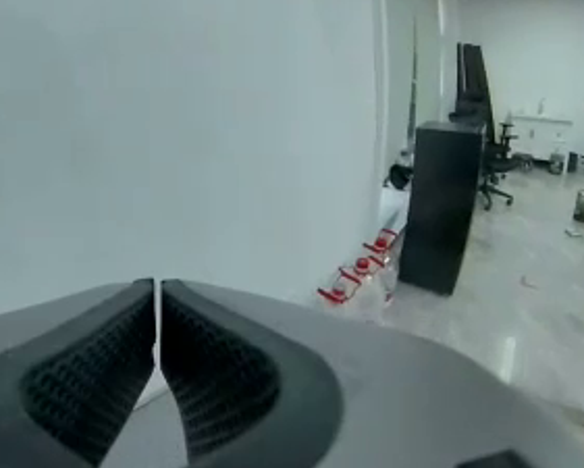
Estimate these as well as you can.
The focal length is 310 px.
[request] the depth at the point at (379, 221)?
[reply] 7.8 ft
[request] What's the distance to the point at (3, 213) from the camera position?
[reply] 1.3 ft
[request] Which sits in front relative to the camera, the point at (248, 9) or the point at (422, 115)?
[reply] The point at (248, 9)
